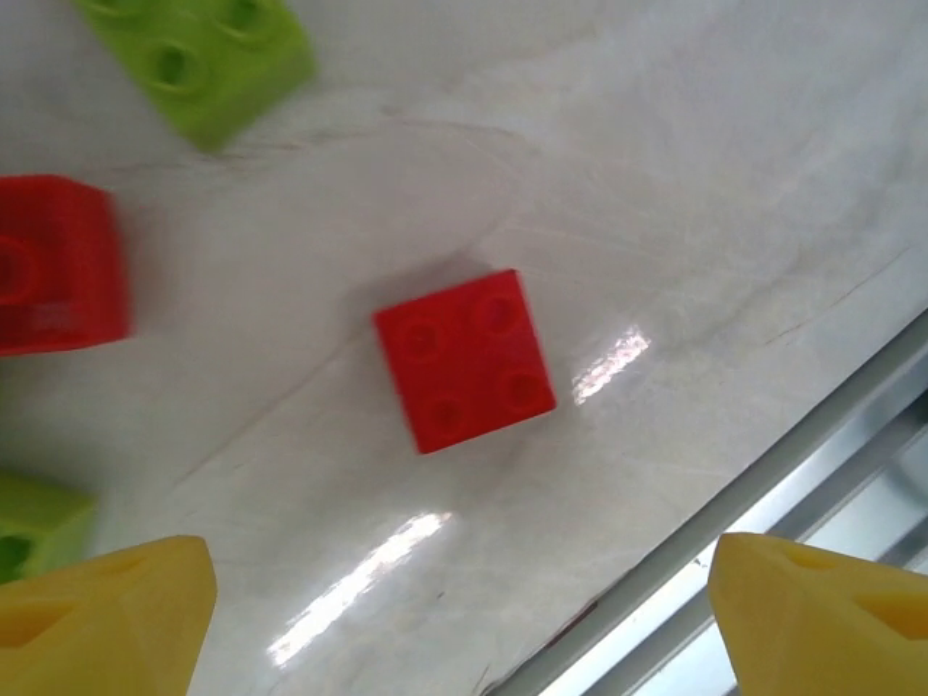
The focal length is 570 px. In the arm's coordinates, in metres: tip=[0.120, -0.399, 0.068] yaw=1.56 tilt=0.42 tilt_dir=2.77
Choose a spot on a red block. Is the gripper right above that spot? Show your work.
Red block: at (461, 351)
Spot straight below the gripper: (430, 484)
Offset right in the image: about 0.006 m
Offset up in the image: about 0.033 m
Image right, in the arm's axes = (cos(yaw), sin(yaw)) = (cos(1.56), sin(1.56)) = (0.011, 1.000)
Image up, in the arm's axes = (-sin(yaw), cos(yaw)) = (-1.000, 0.011)
Move = offset right * image right + offset up * image up = 0.006 * (0.011, 1.000) + 0.033 * (-1.000, 0.011) = (-0.033, 0.006) m
Target = tip + move = (0.120, -0.399) + (-0.033, 0.006) = (0.087, -0.393) m
Length of the move = sqrt((-0.033)^2 + 0.006^2) = 0.034 m
Lined up (within 0.02 m)? 0.034 >= 0.02, so no
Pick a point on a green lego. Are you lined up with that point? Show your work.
Green lego: at (213, 61)
Spot straight below the gripper: (430, 484)
Offset right in the image: about -0.042 m
Offset up in the image: about 0.088 m
Image right, in the arm's axes = (cos(yaw), sin(yaw)) = (cos(1.56), sin(1.56)) = (0.011, 1.000)
Image up, in the arm's axes = (-sin(yaw), cos(yaw)) = (-1.000, 0.011)
Move = offset right * image right + offset up * image up = -0.042 * (0.011, 1.000) + 0.088 * (-1.000, 0.011) = (-0.088, -0.041) m
Target = tip + move = (0.120, -0.399) + (-0.088, -0.041) = (0.032, -0.440) m
Length of the move = sqrt((-0.088)^2 + (-0.041)^2) = 0.097 m
Lined up (within 0.02 m)? 0.097 >= 0.02, so no
